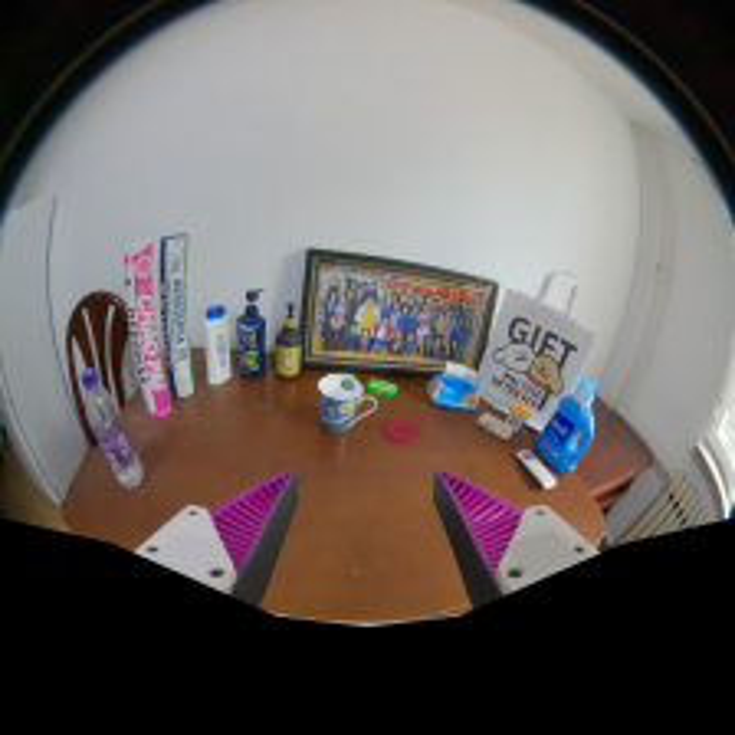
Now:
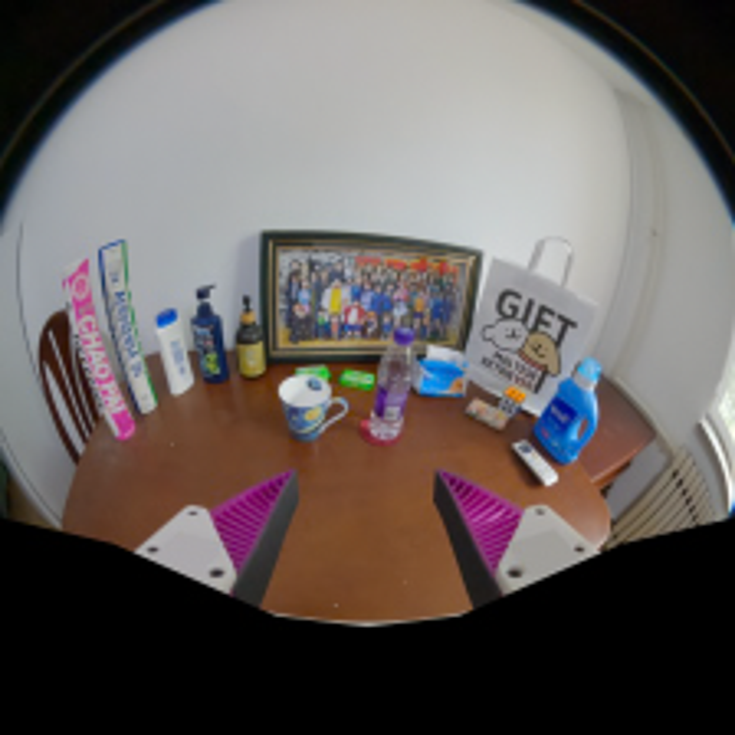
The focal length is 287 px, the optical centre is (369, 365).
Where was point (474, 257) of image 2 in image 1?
[491, 287]
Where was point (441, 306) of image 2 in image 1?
[459, 330]
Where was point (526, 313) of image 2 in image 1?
[534, 338]
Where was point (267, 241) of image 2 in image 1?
[312, 257]
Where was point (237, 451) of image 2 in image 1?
[272, 436]
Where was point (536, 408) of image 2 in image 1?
[539, 424]
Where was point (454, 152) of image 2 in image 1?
[478, 191]
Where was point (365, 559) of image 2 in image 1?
[384, 534]
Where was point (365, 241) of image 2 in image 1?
[398, 266]
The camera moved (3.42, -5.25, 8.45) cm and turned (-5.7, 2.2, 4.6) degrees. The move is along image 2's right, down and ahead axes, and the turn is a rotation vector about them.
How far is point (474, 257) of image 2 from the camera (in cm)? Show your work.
In image 1: (491, 287)
Lens distortion: too large to triangulate
Estimated depth ~ 73.8 cm
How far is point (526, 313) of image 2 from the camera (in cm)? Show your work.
In image 1: (534, 338)
Lens distortion: too large to triangulate
Estimated depth ~ 61.0 cm
